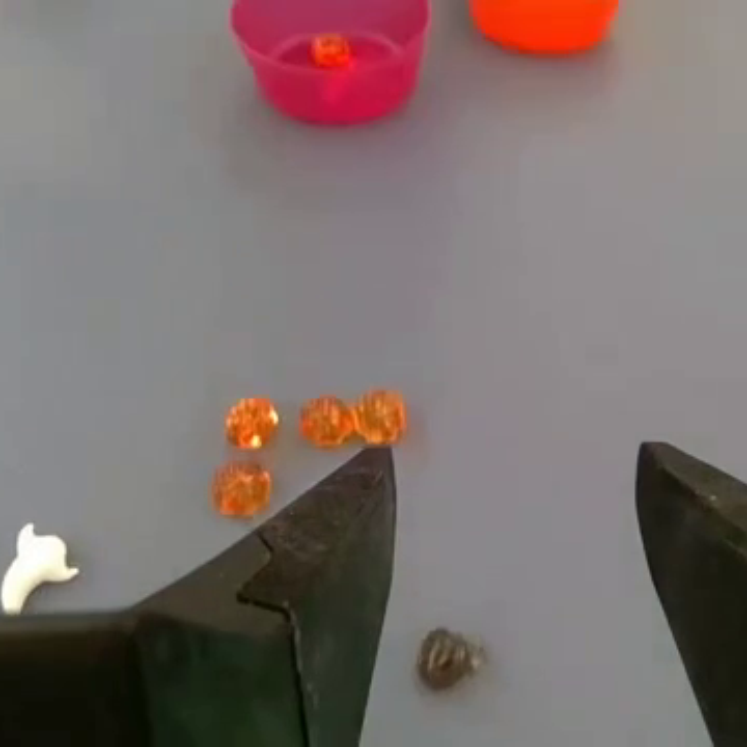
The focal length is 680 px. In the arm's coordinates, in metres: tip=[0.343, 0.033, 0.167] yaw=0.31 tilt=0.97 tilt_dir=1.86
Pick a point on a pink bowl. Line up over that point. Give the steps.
Pink bowl: pixel (326, 50)
Going straight down, the gripper lands at: (465, 687)
Error right in the picture ≈ -0.083 m
Error up in the picture ≈ 0.365 m
Picture right, in the arm's axes = (cos(yaw), sin(yaw)) = (cos(0.31), sin(0.31)) = (0.952, 0.305)
Picture up, in the arm's axes = (-sin(yaw), cos(yaw)) = (-0.305, 0.952)
Move = error right · picture right + error up · picture up = -0.083 · (0.952, 0.305) + 0.365 · (-0.305, 0.952) = (-0.190, 0.322) m
New position = tip + move = (0.343, 0.033) + (-0.190, 0.322) = (0.153, 0.355) m
Distance to move = √((-0.190)² + 0.322²) = 0.374 m
Lined up to begin with (within 0.02 m)? 0.374 ≥ 0.02, so no
